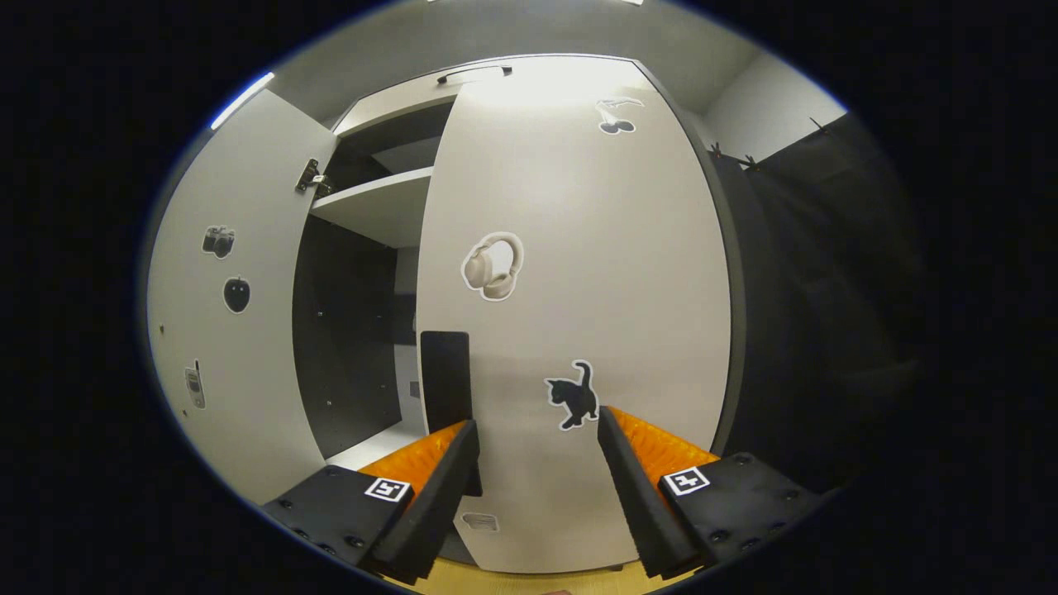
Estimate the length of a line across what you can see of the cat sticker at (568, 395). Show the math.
Real span ≈ 3.4 cm
Edge pixels: (548, 400), (594, 390)
Span in pixels = √((594 − 548)² + (400 − 390)²) = 47 px
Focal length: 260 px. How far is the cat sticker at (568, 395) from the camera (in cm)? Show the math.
Depth = focal length × real span ÷ span in pixels = 260 × 3.4 ÷ 47 = 18.8 cm
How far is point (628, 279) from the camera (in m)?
0.187
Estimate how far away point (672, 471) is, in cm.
7.0
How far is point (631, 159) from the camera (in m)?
0.196
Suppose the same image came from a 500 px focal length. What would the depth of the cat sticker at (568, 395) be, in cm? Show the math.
Depth = focal length × real span ÷ span in pixels = 500 × 3.4 ÷ 47 = 36.2 cm
